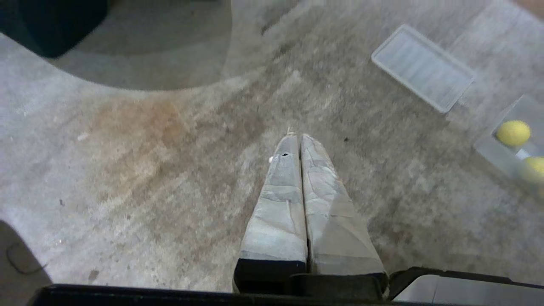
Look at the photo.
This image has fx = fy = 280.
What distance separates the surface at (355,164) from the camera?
70.6cm.
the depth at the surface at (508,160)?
70.2cm.
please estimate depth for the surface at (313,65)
79.8cm.
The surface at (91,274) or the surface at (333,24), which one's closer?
The surface at (91,274).
